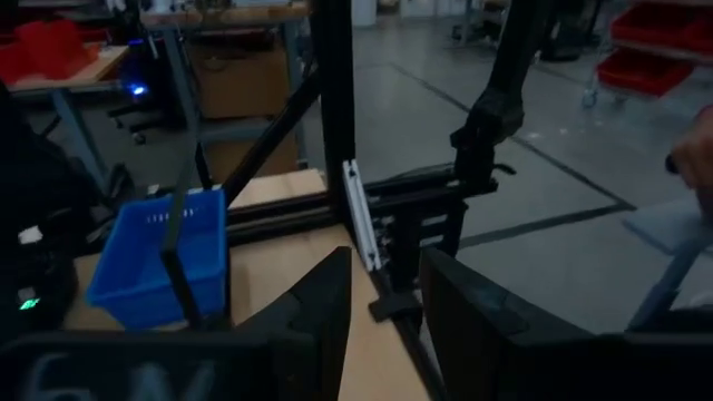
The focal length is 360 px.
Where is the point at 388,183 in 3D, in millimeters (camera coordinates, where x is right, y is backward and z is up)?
(50, -621, 35)

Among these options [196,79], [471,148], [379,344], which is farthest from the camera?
[196,79]

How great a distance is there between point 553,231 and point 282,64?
1827 millimetres

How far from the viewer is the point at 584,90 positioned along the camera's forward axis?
4032 millimetres

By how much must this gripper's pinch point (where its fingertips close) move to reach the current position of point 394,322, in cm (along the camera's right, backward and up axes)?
(3.1, -30.7, -11.8)

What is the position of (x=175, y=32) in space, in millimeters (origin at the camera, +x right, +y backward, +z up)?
(-894, -1741, 833)

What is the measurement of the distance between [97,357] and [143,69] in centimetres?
335.3

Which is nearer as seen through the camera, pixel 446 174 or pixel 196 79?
pixel 446 174

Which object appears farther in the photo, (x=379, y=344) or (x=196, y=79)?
(x=196, y=79)

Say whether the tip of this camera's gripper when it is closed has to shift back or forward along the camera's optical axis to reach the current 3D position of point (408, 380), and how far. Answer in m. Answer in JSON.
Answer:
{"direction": "forward", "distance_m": 0.248}

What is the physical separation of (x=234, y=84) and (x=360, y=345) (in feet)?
6.925

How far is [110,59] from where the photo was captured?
1.866 m

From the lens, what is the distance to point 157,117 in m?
2.957

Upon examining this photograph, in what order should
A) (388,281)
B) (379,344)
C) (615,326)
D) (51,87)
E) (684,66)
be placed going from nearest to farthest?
1. (379,344)
2. (388,281)
3. (615,326)
4. (51,87)
5. (684,66)

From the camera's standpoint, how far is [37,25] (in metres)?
1.491

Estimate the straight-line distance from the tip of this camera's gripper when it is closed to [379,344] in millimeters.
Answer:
313

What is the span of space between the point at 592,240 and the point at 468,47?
13.162 feet

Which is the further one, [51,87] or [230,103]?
[230,103]

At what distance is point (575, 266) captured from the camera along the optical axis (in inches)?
67.35

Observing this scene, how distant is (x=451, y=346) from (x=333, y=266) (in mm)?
33

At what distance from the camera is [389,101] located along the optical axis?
338.9 cm

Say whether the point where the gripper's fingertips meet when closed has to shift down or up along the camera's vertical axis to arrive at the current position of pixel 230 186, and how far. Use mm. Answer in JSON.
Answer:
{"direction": "up", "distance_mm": 42}

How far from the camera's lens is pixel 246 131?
2.211 metres

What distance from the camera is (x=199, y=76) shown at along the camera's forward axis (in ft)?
6.812

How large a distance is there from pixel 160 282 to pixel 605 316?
1693 mm

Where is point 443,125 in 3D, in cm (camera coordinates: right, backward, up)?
(68.2, -289.4, 63.0)

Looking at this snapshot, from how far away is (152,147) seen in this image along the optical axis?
2.752m
